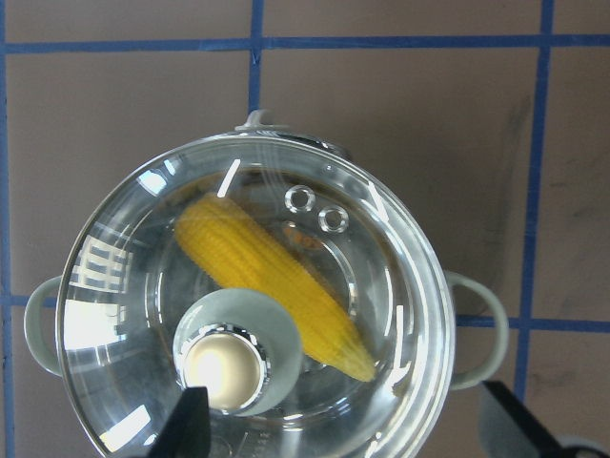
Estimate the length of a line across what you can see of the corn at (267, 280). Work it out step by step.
Real size ≈ 17.9 cm
Edge pixels: (187, 208), (373, 376)
Apparent size = √((373 - 187)² + (376 - 208)²) = 251 px
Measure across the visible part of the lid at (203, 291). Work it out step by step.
Real size ≈ 23.3 cm
Edge pixels: (61, 291), (447, 291)
Apparent size = 447 - 61 = 386 px
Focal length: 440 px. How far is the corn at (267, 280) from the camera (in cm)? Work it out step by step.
Depth = focal length · real size / apparent size = 440 · 17.9 / 251 = 31.4 cm
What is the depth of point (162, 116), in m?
0.398
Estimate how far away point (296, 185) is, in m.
0.289
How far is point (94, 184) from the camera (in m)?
0.409
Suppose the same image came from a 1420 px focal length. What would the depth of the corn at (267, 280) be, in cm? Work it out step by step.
Depth = focal length · real size / apparent size = 1420 · 17.9 / 251 = 101.3 cm
